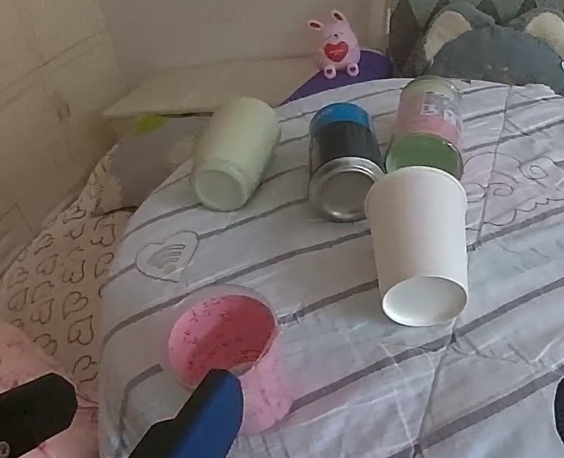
- Tell me which of the spot at pixel (196, 164) and the spot at pixel (219, 51) is more distant from the lens.
= spot at pixel (219, 51)
- For the spot at pixel (205, 33) and the spot at pixel (169, 249), how much farther from the camera is the first, in meters? Number only.
= 1.33
- From where this photo was taken, how far away is the spot at pixel (231, 42), in meters? Number only.
= 1.71
